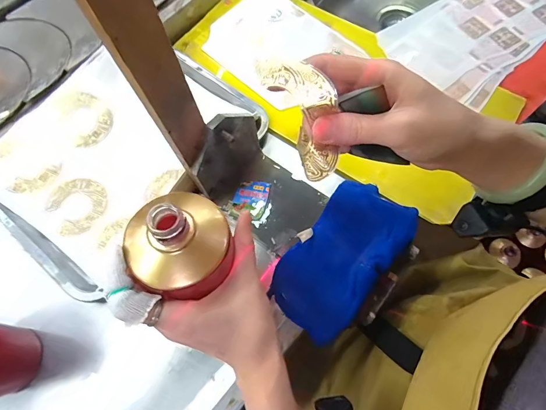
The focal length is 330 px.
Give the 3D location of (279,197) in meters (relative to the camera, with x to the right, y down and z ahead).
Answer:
(0.009, -0.010, 0.434)

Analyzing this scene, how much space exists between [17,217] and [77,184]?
3.30 inches

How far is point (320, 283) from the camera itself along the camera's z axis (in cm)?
34.5

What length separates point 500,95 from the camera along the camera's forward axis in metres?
0.475

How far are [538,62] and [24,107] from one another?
779 millimetres

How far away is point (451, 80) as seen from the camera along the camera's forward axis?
49.2 cm

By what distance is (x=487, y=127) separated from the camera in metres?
0.237

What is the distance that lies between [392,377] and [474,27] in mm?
539

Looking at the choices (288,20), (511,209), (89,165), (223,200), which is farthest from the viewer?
(288,20)

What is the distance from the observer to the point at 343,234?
379 millimetres

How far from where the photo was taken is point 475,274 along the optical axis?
44.9cm

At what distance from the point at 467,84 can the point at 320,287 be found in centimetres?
38.0

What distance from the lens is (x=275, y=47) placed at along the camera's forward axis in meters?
0.537

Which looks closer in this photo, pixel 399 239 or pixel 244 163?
pixel 399 239

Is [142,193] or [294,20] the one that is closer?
[142,193]

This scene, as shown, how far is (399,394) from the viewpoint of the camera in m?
0.360

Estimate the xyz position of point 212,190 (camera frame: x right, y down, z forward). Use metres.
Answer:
(-0.076, -0.018, 0.408)

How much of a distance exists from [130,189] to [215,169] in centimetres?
14.9

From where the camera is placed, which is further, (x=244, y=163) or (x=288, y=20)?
(x=288, y=20)

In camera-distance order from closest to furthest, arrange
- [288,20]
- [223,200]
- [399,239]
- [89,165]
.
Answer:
[399,239], [223,200], [89,165], [288,20]

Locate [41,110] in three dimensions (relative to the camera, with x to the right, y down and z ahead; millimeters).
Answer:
(-335, -136, 473)

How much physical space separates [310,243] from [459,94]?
32.7 centimetres

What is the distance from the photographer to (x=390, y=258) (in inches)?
14.08
